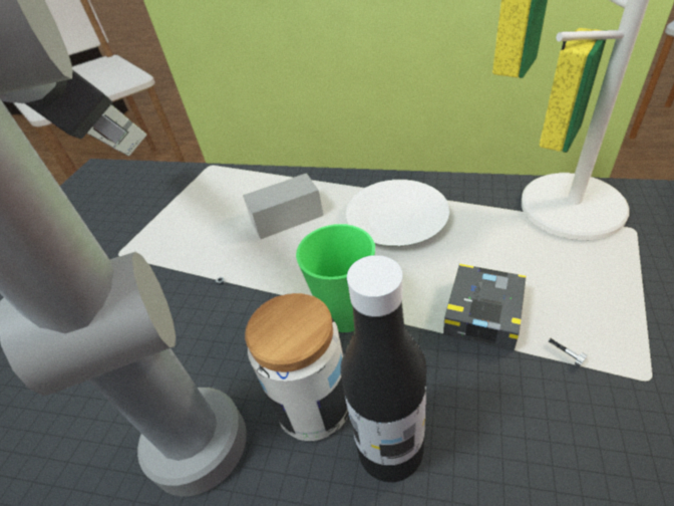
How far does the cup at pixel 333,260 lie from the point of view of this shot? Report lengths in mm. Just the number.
500
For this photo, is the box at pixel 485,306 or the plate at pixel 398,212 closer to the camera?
box
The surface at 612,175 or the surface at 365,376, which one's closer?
surface at 365,376
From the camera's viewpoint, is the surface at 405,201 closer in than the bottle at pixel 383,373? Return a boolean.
False
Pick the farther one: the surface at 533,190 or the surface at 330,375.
surface at 533,190
